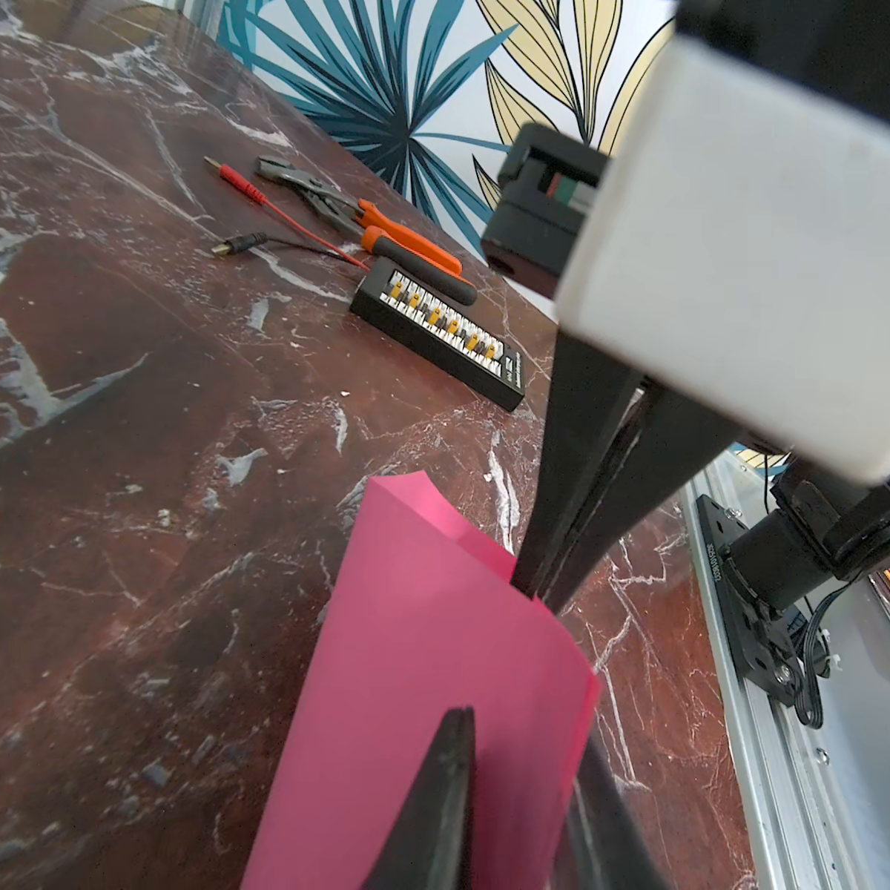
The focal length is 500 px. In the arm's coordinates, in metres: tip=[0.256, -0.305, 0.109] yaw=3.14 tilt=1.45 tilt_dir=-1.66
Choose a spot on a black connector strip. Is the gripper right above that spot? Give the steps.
Black connector strip: pixel (443, 331)
Going straight down, the gripper lands at: (509, 724)
Gap right in the picture ≈ -0.006 m
Gap up in the picture ≈ 0.311 m
Picture right, in the arm's axes = (cos(yaw), sin(yaw)) = (cos(3.14), sin(3.14)) = (-1.000, 0.002)
Picture up, in the arm's axes = (-sin(yaw), cos(yaw)) = (-0.002, -1.000)
Move = gap right × picture right + gap up × picture up = -0.006 × (-1.000, 0.002) + 0.311 × (-0.002, -1.000) = (0.005, -0.311) m
Goal = tip + move = (0.256, -0.305) + (0.005, -0.311) = (0.261, -0.616) m
Length of the move = √(0.005² + (-0.311)²) = 0.311 m
Lined up (within 0.02 m)? 0.311 ≥ 0.02, so no
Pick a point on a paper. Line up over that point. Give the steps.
Paper: pixel (413, 655)
Going straight down, the gripper lands at: (509, 724)
Gap right in the picture ≈ -0.014 m
Gap up in the picture ≈ 0.020 m
Picture right, in the arm's axes = (cos(yaw), sin(yaw)) = (cos(3.14), sin(3.14)) = (-1.000, 0.002)
Picture up, in the arm's axes = (-sin(yaw), cos(yaw)) = (-0.002, -1.000)
Move = gap right × picture right + gap up × picture up = -0.014 × (-1.000, 0.002) + 0.020 × (-0.002, -1.000) = (0.014, -0.020) m
Goal = tip + move = (0.256, -0.305) + (0.014, -0.020) = (0.270, -0.325) m
Length of the move = √(0.014² + (-0.020)²) = 0.024 m
Lined up before the move (within 0.02 m)? 0.024 ≥ 0.02, so no
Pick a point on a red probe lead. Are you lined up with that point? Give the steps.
Red probe lead: pixel (236, 181)
Going straight down, the gripper lands at: (509, 724)
Gap right in the picture ≈ -0.184 m
Gap up in the picture ≈ 0.360 m
Picture right, in the arm's axes = (cos(yaw), sin(yaw)) = (cos(3.14), sin(3.14)) = (-1.000, 0.002)
Picture up, in the arm's axes = (-sin(yaw), cos(yaw)) = (-0.002, -1.000)
Move = gap right × picture right + gap up × picture up = -0.184 × (-1.000, 0.002) + 0.360 × (-0.002, -1.000) = (0.183, -0.360) m
Goal = tip + move = (0.256, -0.305) + (0.183, -0.360) = (0.439, -0.665) m
Length of the move = √(0.183² + (-0.360)²) = 0.404 m
Lined up (within 0.02 m)? 0.404 ≥ 0.02, so no
